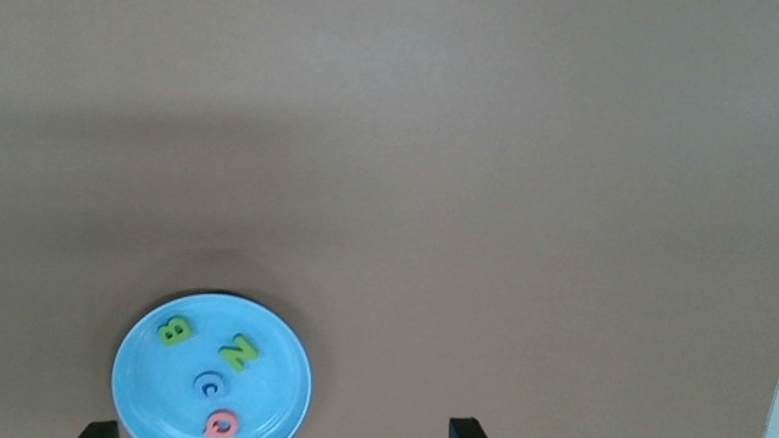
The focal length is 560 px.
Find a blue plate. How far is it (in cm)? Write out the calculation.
Pixel: (146, 396)
Edge pixels: (111, 382), (311, 382)
Size in the image = 311 − 111 = 200 px
Actual size ≈ 19.9 cm
Depth = focal length × actual size ÷ size in the image = 560 × 19.9 ÷ 200 = 55.7 cm
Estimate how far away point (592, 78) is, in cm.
53.5
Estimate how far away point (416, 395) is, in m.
0.602
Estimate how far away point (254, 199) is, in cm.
54.0
